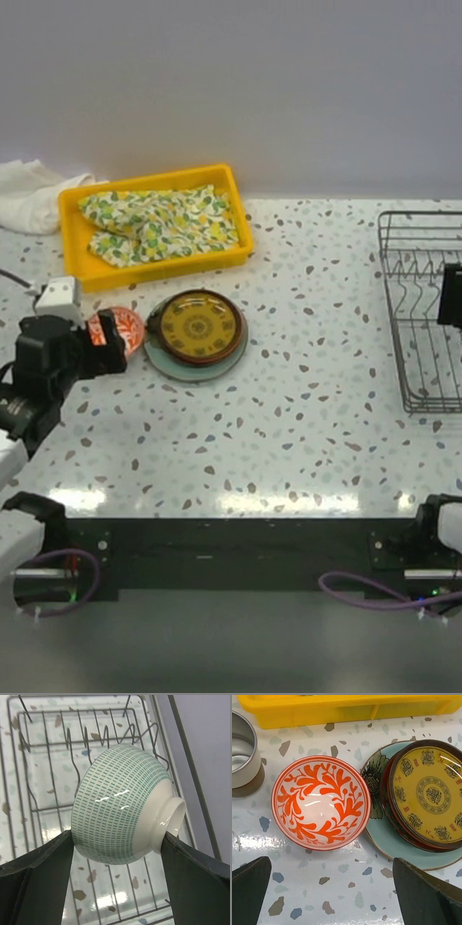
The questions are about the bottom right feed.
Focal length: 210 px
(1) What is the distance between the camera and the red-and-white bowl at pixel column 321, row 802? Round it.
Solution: Its depth is about 29 centimetres.
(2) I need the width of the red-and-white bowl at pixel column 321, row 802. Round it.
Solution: 11 centimetres or so.
